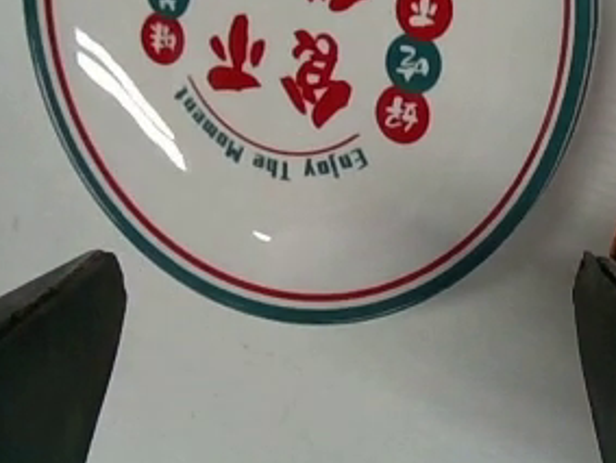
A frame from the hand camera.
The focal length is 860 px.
[request] Depth of the point at (x=586, y=416) from the viewer? Use a full sentence.
[reply] As far as I can tell, the point at (x=586, y=416) is 26.7cm from the camera.
[request] distance from camera to the point at (x=527, y=220)? Tell me briefly.
[reply] The scene depth at the point at (x=527, y=220) is 25.8cm.
[request] At what distance from the camera does the point at (x=79, y=105) appear? Use a full sentence.
[reply] Relative to the camera, the point at (x=79, y=105) sits at a depth of 31.0cm.
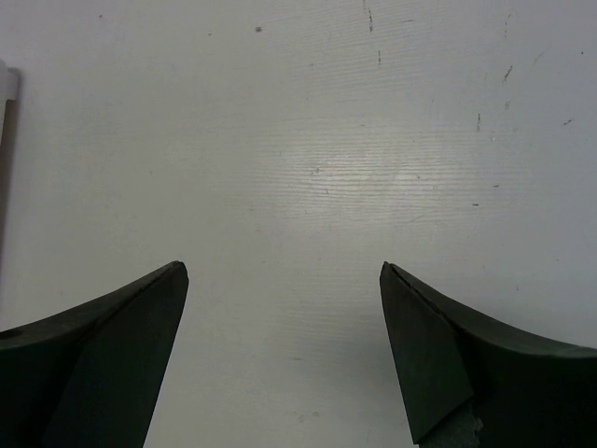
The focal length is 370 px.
[request] Depth of the point at (x=398, y=15) from the viewer? Use a full sentence.
[reply] As far as I can tell, the point at (x=398, y=15) is 32.2cm from the camera.
[request] distance from camera to the point at (x=475, y=70)? Tell me briefly.
[reply] The scene depth at the point at (x=475, y=70) is 30.2cm.
[request] At what distance from the camera does the point at (x=404, y=121) appear? Use a full sentence.
[reply] Relative to the camera, the point at (x=404, y=121) sits at a depth of 31.9cm.
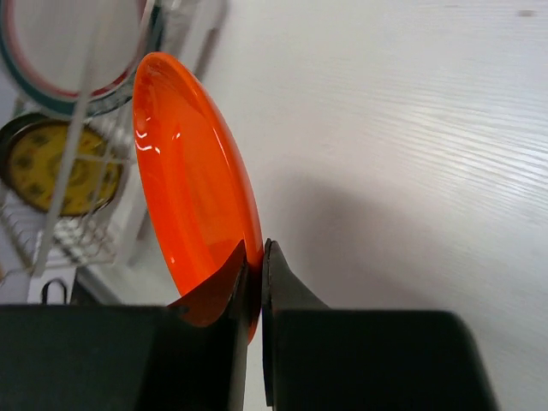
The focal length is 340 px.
[request] Depth of the point at (x=381, y=59) from the viewer? Use a full sentence.
[reply] As far as I can tell, the point at (x=381, y=59) is 31.1cm from the camera.
[request] distance from camera to the point at (x=119, y=74)? Tell me briefly.
[reply] The scene depth at the point at (x=119, y=74) is 41.4cm.
[request] At what distance from the camera does the point at (x=530, y=113) appear? Use a full sentence.
[reply] Relative to the camera, the point at (x=530, y=113) sits at a depth of 24.6cm.
